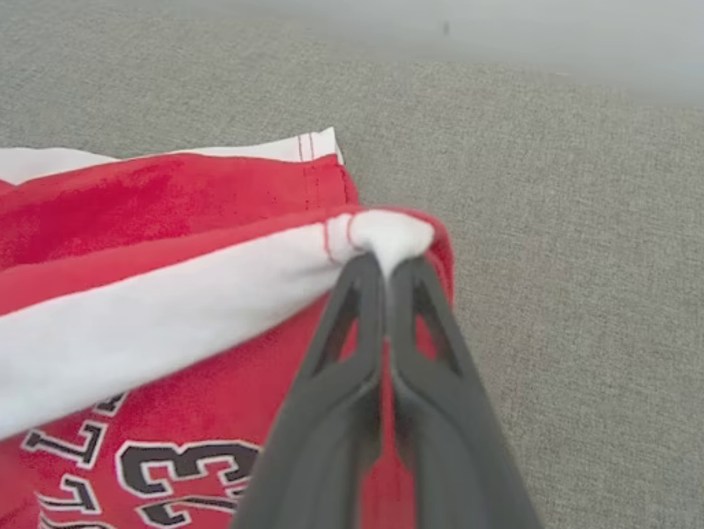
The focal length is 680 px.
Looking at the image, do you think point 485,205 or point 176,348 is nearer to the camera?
point 176,348

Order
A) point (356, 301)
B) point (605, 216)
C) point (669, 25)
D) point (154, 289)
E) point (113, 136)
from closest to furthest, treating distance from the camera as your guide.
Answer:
point (356, 301) < point (154, 289) < point (605, 216) < point (113, 136) < point (669, 25)

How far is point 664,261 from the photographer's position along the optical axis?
0.281 metres

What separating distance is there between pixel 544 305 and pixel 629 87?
1.001ft

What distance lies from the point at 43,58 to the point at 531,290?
0.947 feet

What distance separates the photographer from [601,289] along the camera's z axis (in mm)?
275

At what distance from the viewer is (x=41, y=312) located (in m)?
0.128

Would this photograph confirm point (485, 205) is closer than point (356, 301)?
No

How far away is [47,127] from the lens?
33.9 centimetres

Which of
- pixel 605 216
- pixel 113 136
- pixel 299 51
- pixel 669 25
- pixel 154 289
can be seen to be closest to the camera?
pixel 154 289

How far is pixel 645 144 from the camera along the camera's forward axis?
0.322 meters

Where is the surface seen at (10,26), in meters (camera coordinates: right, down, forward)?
(-0.197, -0.137, 0.393)

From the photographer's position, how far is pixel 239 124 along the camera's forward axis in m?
0.335

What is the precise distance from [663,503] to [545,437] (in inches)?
1.77

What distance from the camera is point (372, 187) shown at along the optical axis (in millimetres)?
308

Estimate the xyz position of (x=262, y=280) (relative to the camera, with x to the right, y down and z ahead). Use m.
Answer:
(-0.014, 0.002, 0.114)

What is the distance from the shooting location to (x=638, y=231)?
29.0cm

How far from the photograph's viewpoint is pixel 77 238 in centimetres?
28.2

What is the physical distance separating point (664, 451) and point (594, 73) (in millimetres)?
343

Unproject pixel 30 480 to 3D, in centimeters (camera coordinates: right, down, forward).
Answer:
(-7.3, 4.9, 16.5)

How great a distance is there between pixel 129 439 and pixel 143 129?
0.713 feet

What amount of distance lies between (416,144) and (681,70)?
270 mm

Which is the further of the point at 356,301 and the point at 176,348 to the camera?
the point at 176,348
